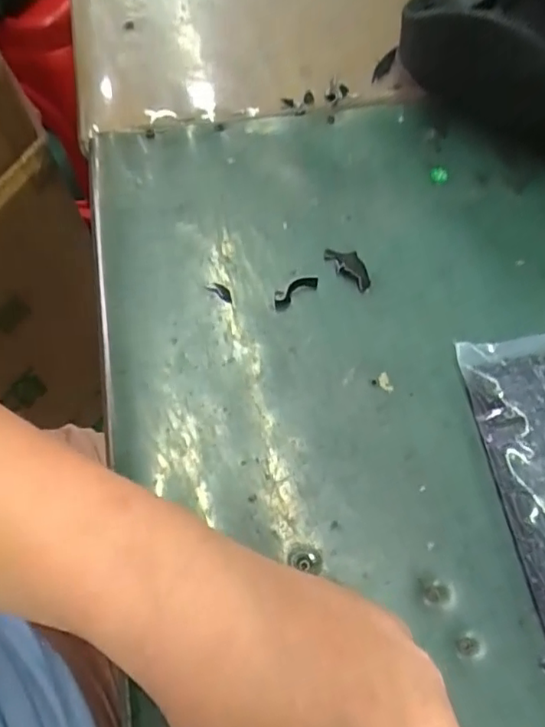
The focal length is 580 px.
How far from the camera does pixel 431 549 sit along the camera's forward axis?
0.273 m

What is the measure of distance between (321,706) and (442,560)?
0.436 ft

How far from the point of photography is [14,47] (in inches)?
31.34

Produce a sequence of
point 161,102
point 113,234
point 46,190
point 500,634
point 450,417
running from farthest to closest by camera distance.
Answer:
point 46,190 → point 161,102 → point 113,234 → point 450,417 → point 500,634

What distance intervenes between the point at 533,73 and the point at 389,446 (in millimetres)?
220

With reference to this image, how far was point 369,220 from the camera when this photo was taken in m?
0.337

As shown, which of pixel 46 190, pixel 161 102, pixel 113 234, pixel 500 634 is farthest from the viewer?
pixel 46 190

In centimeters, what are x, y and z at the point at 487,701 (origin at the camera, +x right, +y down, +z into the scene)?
(9.3, 14.6, 25.2)

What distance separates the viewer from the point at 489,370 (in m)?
0.294

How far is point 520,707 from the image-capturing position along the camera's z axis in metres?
0.252

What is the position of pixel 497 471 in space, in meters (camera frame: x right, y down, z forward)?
(0.109, 0.053, 0.283)

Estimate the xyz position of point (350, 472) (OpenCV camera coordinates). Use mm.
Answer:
(38, 53, 285)

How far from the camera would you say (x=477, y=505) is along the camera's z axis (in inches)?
11.04

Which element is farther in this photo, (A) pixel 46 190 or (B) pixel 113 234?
(A) pixel 46 190

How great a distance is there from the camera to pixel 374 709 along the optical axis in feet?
0.522

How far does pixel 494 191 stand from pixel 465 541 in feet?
0.667

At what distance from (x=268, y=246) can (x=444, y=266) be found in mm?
100

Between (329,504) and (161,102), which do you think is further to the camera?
(161,102)

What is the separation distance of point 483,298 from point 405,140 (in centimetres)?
11.1

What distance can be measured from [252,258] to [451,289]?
111 millimetres

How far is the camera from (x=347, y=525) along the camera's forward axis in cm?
27.6

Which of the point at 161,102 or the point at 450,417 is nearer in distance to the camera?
the point at 450,417

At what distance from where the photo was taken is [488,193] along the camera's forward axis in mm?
345
